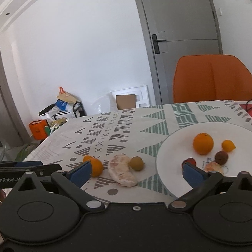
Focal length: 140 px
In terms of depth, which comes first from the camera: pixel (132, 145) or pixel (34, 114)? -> The closer one is pixel (132, 145).
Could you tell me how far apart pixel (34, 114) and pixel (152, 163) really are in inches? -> Best guess: 106.2 inches.
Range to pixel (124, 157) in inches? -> Estimated at 11.5 inches.
